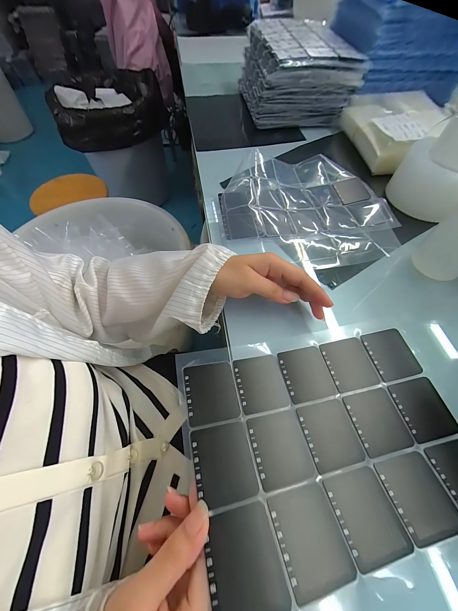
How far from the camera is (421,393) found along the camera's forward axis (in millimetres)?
244

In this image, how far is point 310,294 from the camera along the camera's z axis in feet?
0.849

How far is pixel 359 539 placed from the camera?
0.174 meters

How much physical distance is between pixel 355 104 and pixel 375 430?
626mm

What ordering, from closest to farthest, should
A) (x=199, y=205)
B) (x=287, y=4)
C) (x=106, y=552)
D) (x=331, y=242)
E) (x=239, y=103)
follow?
1. (x=106, y=552)
2. (x=331, y=242)
3. (x=239, y=103)
4. (x=287, y=4)
5. (x=199, y=205)

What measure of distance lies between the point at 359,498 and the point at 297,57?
25.69 inches

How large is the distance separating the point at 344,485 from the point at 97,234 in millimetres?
745

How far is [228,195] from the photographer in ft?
1.346

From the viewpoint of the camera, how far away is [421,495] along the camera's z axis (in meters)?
0.197

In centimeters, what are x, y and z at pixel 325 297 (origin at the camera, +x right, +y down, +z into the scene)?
(10.7, -0.9, 25.4)

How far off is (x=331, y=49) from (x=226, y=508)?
0.752 metres

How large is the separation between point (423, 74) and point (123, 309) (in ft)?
2.416

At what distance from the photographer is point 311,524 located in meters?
0.176

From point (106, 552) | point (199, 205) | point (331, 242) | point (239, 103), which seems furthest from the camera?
point (199, 205)

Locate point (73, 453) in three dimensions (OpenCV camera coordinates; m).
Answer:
(-0.129, 0.123, 0.189)

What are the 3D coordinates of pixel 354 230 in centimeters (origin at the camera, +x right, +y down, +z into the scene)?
(19.5, -11.7, 35.6)

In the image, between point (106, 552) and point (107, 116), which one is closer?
point (106, 552)

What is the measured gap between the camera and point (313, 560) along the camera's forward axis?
162 mm

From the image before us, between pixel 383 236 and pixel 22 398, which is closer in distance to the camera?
pixel 22 398

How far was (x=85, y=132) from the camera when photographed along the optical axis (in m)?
1.005

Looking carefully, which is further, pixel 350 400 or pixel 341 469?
pixel 350 400

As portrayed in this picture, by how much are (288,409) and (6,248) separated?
1.022ft

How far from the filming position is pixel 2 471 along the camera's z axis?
0.158 m
